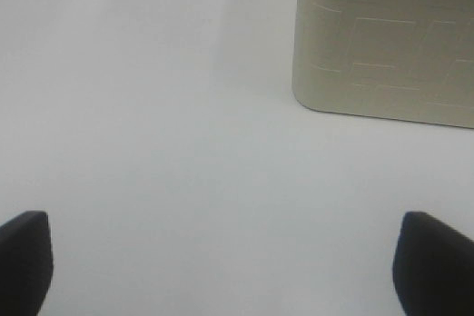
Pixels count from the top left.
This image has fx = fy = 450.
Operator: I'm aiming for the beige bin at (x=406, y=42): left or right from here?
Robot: right
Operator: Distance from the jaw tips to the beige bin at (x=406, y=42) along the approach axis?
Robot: approximately 271 millimeters
